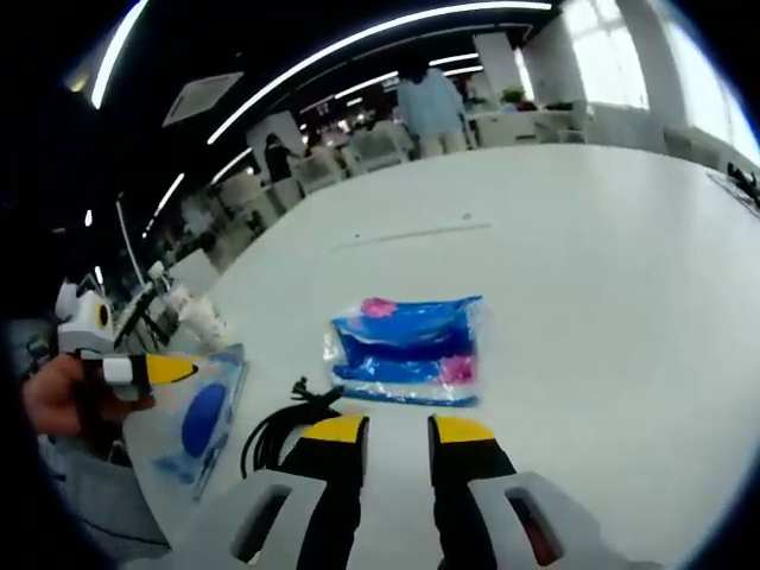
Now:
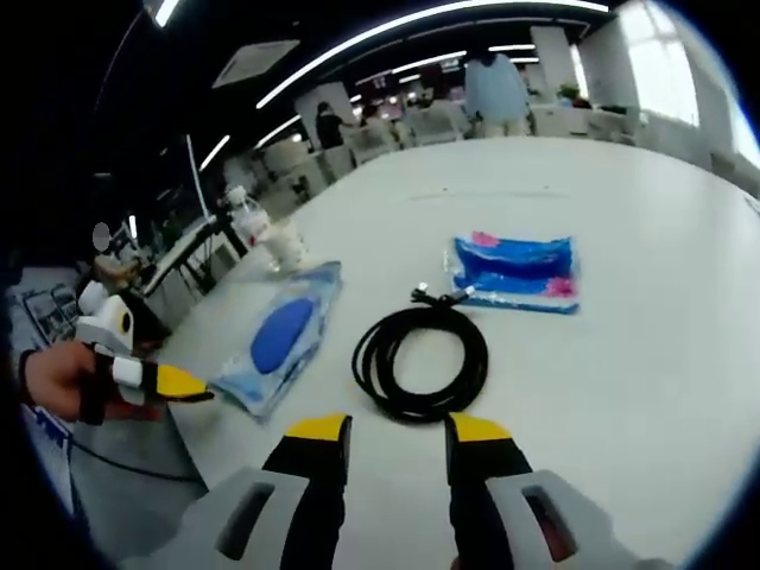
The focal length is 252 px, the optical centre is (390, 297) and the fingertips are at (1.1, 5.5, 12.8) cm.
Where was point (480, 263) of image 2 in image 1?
[362, 346]
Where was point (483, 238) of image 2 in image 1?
[378, 305]
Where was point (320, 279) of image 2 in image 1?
[229, 362]
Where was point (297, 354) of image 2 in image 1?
[212, 443]
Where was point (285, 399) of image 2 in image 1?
[208, 483]
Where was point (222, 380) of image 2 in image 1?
[163, 460]
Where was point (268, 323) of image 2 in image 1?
[194, 405]
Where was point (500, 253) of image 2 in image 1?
[385, 333]
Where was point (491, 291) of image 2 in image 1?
[375, 382]
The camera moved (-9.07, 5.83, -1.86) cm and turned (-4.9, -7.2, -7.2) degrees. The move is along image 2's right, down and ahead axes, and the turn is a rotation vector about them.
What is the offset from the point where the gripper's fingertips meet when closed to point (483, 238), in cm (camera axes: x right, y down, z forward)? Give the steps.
Same point in image 1: (378, 305)
Lens distortion: too large to triangulate
Estimated depth ≈ 28.6 cm
Right of the camera ≈ 11.3 cm
Down from the camera ≈ -7.2 cm
Offset = (right, down, depth) - fingertips = (11.3, -7.2, 28.6) - (1.1, 5.5, 12.8) = (10.2, -12.7, 15.8) cm
Would closing now pinch that exact spot? no
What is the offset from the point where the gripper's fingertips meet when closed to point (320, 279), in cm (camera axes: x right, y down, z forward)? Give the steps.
Same point in image 1: (229, 362)
Lens distortion: too large to triangulate
Estimated depth ≈ 32.4 cm
Right of the camera ≈ -9.4 cm
Down from the camera ≈ -2.3 cm
Offset = (right, down, depth) - fingertips = (-9.4, -2.3, 32.4) - (1.1, 5.5, 12.8) = (-10.5, -7.8, 19.6) cm
Would closing now pinch that exact spot? no
